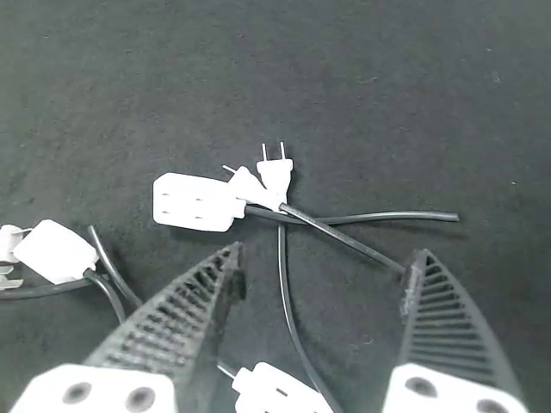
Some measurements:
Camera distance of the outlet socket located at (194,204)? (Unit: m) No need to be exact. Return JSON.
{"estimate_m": 0.24}
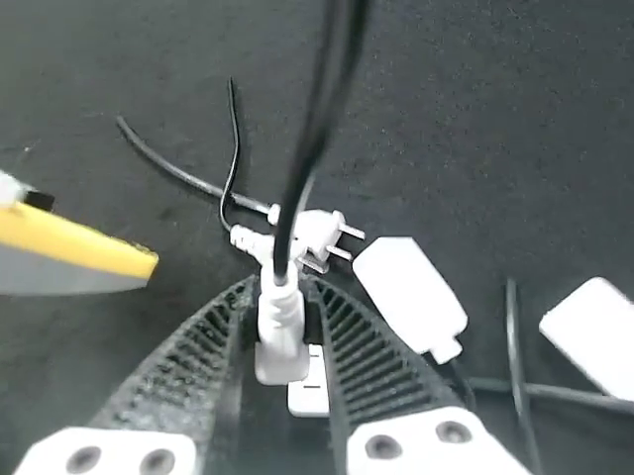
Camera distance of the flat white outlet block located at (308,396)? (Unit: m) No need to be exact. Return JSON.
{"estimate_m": 0.18}
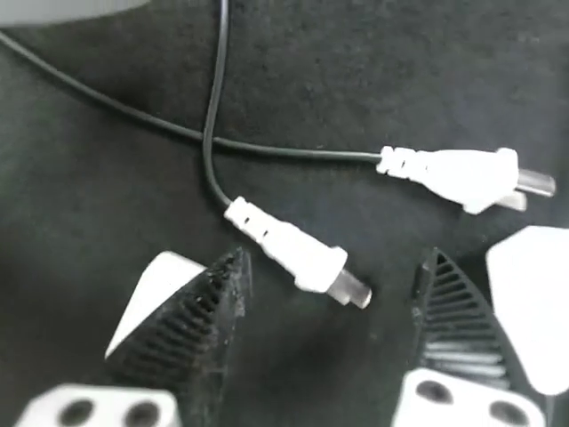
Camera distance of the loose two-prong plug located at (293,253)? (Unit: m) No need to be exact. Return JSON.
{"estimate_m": 0.13}
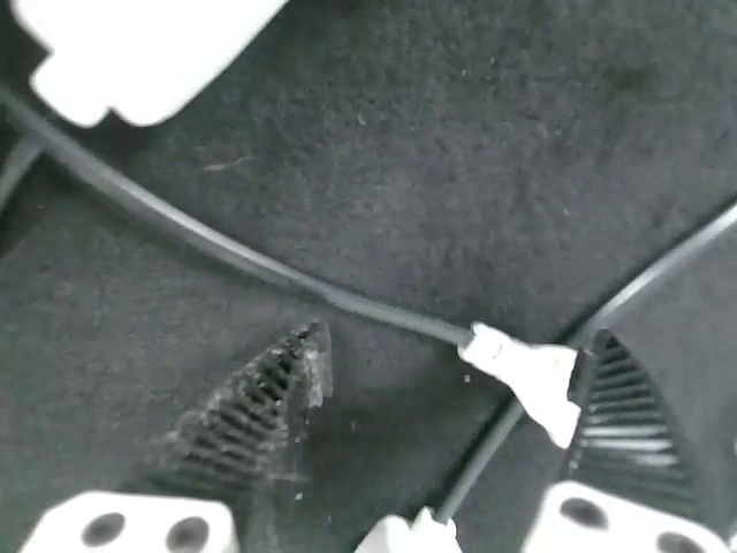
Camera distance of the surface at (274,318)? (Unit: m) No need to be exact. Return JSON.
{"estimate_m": 0.13}
